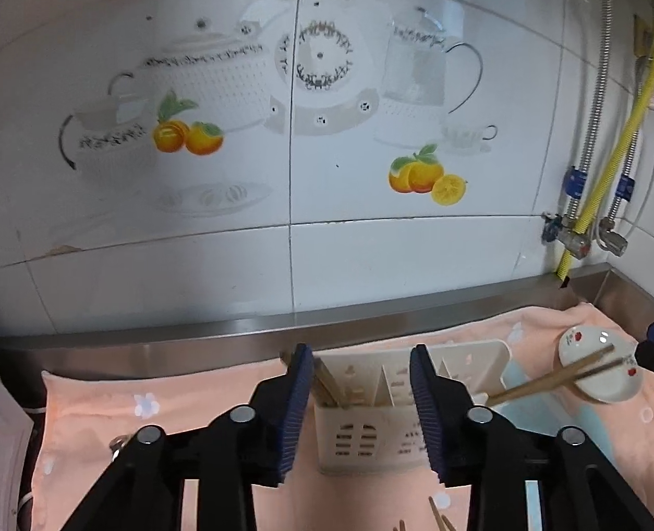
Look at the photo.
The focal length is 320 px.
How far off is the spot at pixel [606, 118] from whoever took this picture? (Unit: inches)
It's 12.5in away.

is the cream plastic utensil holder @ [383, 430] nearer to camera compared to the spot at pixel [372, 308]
Yes.

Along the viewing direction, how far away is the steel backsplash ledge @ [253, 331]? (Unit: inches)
It's 13.5in away.

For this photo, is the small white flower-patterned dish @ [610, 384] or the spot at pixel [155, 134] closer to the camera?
The spot at pixel [155, 134].

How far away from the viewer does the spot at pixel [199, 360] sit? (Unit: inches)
I'd say 13.5in.

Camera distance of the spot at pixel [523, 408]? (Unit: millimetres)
About 358mm from the camera.

